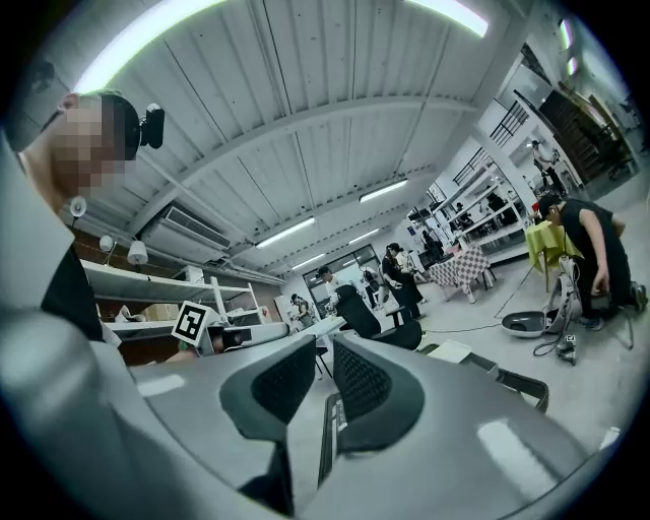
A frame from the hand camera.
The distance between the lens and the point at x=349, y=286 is 5.8 feet.
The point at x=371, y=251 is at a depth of 15.9 feet.
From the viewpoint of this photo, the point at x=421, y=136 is 7.1 feet away.
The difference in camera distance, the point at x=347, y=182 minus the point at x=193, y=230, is 3.6 feet.
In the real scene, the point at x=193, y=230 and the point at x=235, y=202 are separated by 2.4 feet, point to point.
